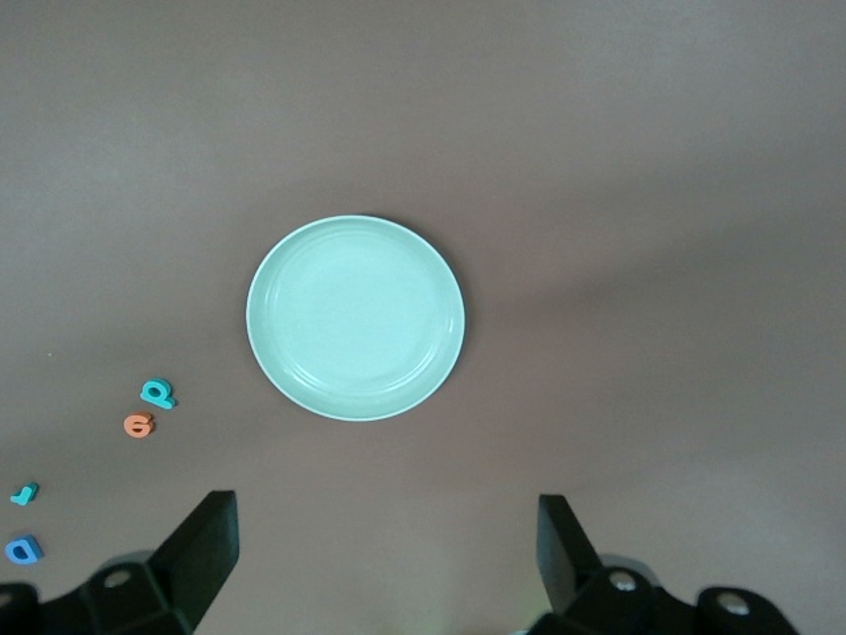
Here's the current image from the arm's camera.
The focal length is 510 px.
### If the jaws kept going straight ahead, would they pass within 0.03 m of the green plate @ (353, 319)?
No.

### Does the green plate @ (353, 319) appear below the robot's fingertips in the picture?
No.

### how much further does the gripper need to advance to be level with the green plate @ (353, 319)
32.8 cm.

